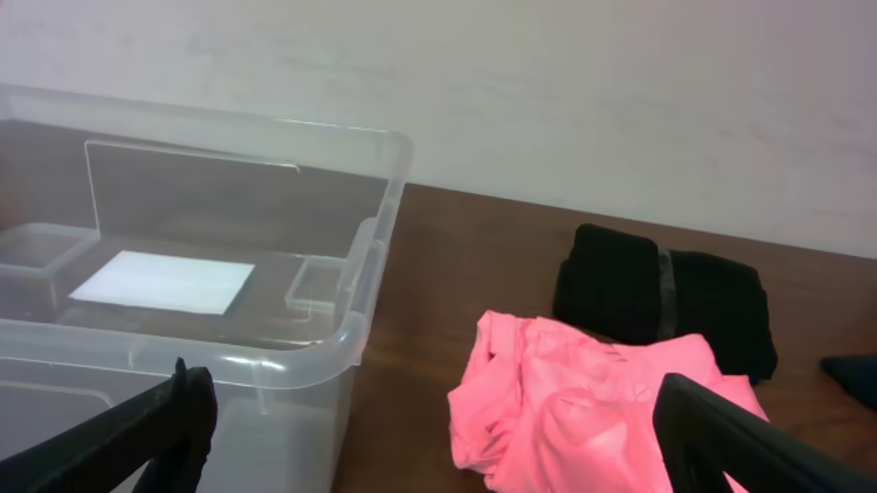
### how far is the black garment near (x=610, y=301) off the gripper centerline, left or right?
14.8 centimetres right

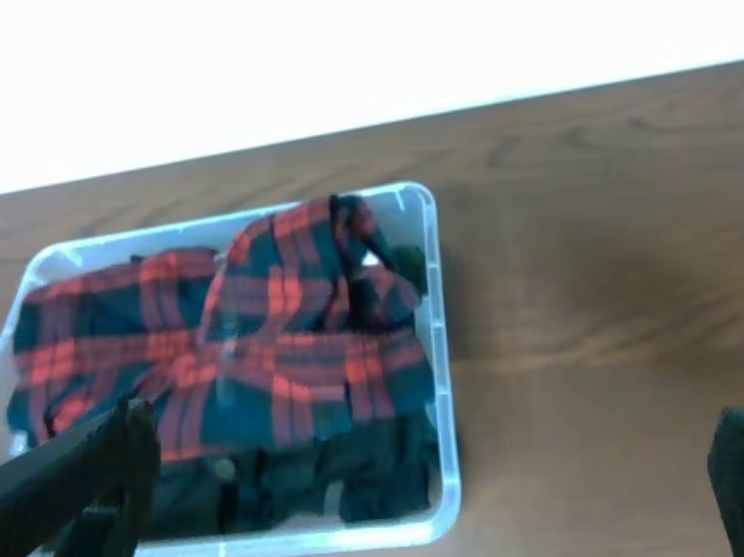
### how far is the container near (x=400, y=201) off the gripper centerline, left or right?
3.1 centimetres left

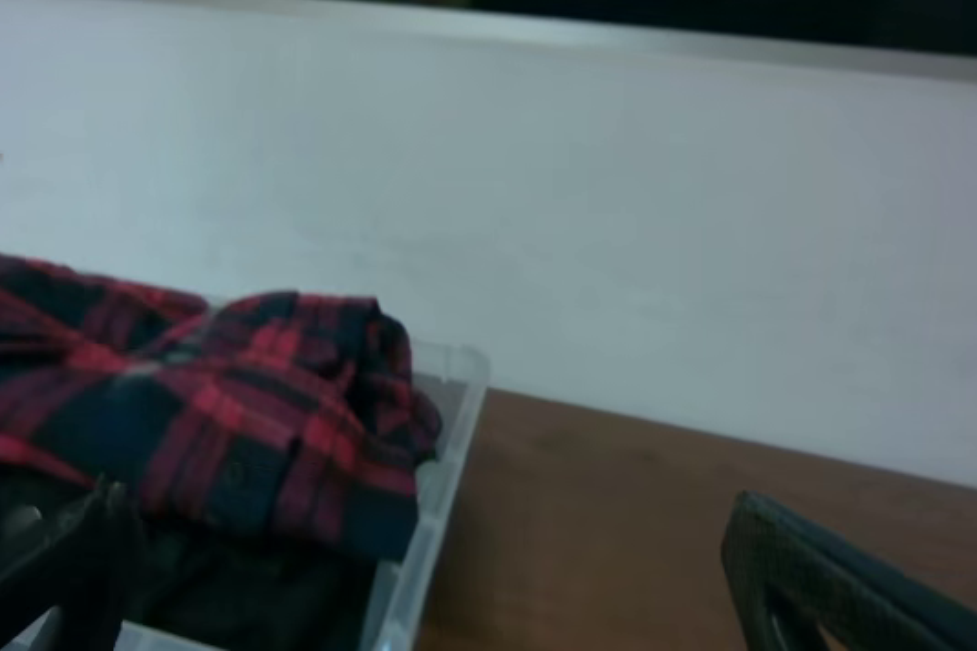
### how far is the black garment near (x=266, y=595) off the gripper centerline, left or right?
7.3 centimetres left

